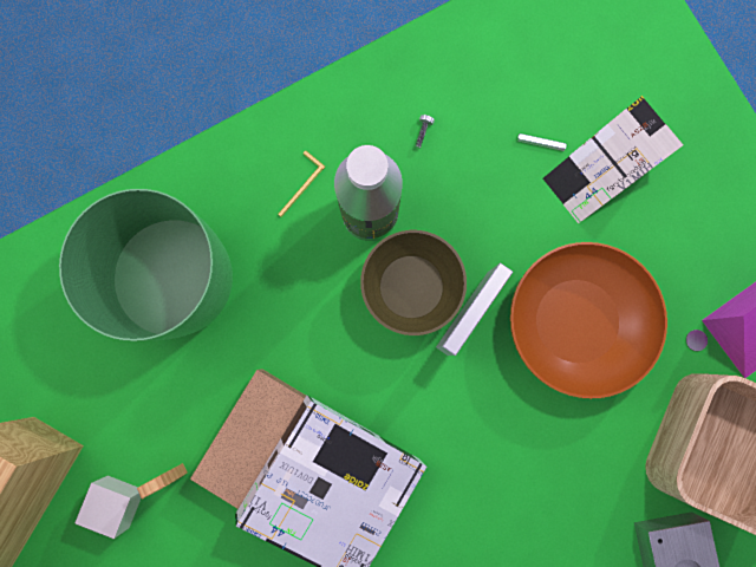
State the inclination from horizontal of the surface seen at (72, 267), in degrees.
Roughly 89°
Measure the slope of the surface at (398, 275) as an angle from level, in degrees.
Roughly 0°
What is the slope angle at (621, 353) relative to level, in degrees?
Roughly 32°
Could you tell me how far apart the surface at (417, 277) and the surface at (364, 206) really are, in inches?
Roughly 5.5 inches
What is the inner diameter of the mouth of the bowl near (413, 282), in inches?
Roughly 3.5 inches
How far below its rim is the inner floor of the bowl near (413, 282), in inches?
Roughly 1.7 inches
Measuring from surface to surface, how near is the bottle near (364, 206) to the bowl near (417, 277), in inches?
Roughly 0.3 inches
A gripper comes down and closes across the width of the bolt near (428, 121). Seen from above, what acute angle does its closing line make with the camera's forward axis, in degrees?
Roughly 72°
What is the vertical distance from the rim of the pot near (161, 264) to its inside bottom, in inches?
Roughly 3.9 inches
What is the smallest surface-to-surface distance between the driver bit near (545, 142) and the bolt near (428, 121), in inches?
Roughly 3.3 inches
